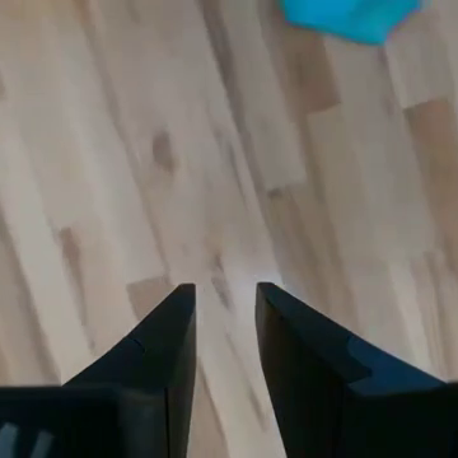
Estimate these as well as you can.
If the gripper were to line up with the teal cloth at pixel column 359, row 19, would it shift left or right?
Right!
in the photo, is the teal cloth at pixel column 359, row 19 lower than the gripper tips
No.
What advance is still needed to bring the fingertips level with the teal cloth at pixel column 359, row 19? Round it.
Still 10in.
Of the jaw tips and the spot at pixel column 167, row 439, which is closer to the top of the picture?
The jaw tips are nearer the top of the picture than the spot at pixel column 167, row 439.
